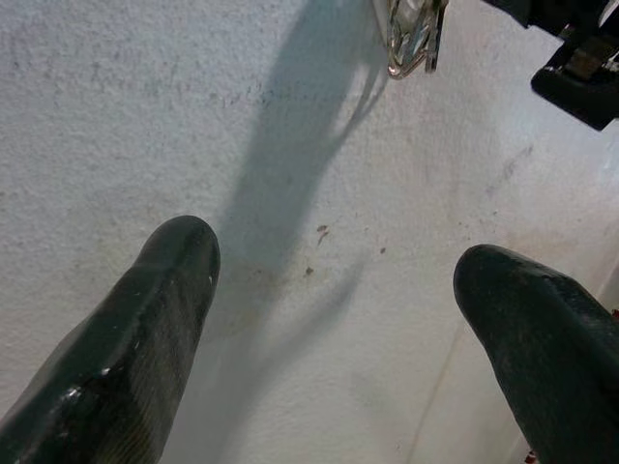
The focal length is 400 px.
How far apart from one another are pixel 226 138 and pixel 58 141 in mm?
61

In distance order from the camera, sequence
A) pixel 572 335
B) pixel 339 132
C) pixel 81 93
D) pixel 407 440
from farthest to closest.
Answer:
pixel 407 440 > pixel 339 132 > pixel 81 93 > pixel 572 335

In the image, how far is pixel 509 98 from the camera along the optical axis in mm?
244

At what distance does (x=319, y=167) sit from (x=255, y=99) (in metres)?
0.049

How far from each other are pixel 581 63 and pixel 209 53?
12.8 cm

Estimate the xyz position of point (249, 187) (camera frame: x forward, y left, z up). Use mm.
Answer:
(182, 29, 21)

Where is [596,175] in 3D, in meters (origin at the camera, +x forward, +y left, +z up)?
(0.356, -0.258, 0.052)

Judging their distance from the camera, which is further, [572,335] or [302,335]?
[302,335]

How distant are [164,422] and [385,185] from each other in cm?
18.1

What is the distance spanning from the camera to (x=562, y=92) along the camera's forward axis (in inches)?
5.20

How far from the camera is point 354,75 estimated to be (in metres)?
0.185

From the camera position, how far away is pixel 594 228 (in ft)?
1.333

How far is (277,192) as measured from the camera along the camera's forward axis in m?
0.192

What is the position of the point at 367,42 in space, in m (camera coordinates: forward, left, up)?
(0.180, -0.025, 0.088)

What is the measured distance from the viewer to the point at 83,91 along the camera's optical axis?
0.132 metres

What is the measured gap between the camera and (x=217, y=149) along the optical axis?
166mm

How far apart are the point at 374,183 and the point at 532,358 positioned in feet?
0.518

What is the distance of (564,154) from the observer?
1.013ft

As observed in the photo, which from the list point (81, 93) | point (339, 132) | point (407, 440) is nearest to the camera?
point (81, 93)

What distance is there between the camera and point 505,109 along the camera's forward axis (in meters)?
0.247

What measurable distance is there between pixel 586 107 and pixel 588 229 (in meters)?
0.333

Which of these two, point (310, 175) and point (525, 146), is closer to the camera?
point (310, 175)

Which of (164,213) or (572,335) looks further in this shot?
(164,213)
